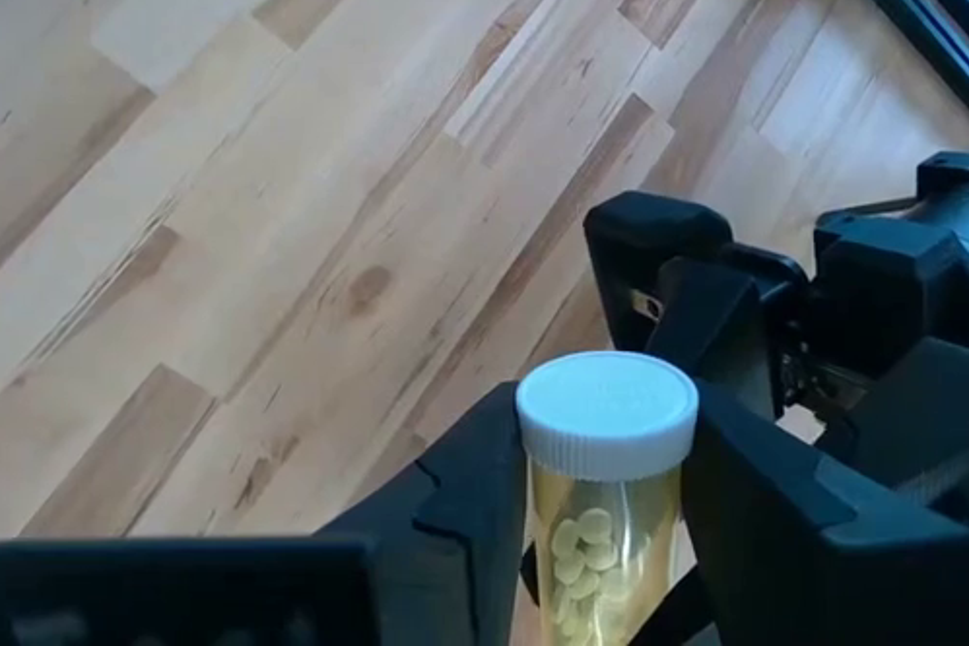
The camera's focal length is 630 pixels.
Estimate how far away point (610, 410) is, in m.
0.090
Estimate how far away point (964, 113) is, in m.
0.568
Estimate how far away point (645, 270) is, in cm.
19.6
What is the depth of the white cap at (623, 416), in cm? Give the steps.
True size ~ 2.5 cm
Endpoints: (519, 416), (696, 416)
Size in the image = 696 - 519 = 177 px
Depth = focal length * true size / size in the image = 630 * 2.5 / 177 = 8.9 cm
